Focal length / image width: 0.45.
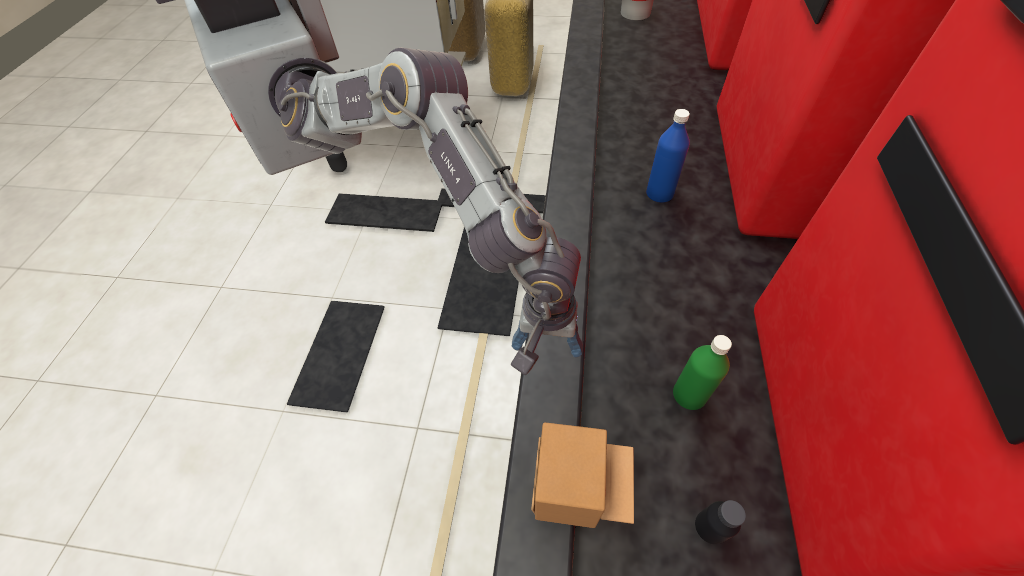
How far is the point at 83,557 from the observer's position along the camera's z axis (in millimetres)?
1776

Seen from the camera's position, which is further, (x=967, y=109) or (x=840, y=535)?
(x=840, y=535)

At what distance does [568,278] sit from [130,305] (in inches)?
109.04

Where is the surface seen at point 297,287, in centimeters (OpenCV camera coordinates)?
(-110.0, -0.3, 247.4)

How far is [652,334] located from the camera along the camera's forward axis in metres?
1.18

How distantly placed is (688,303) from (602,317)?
0.23 m

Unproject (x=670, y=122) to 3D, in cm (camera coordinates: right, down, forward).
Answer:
(54.9, -57.3, 166.9)

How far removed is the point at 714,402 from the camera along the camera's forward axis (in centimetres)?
107.4

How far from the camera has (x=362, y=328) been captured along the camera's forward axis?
2291 millimetres

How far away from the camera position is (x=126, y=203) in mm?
2900

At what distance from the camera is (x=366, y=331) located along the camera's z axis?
228.0 centimetres

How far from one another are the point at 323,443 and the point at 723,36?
219.4cm

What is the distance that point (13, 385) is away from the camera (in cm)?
220.6

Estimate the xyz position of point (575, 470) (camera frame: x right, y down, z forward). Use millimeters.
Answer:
(103, 296, 783)

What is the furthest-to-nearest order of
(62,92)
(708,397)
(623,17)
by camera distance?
(62,92) → (623,17) → (708,397)

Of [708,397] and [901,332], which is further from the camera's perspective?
[708,397]

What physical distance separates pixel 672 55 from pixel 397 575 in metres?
2.21

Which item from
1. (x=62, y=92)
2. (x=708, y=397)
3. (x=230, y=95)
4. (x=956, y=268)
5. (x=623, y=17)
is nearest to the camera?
(x=956, y=268)

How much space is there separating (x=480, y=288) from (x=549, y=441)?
1625 mm

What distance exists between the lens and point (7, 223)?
2839 millimetres

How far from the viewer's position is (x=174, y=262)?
2.61m

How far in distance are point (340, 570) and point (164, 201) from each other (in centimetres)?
242.8

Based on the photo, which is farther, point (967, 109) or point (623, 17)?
point (623, 17)
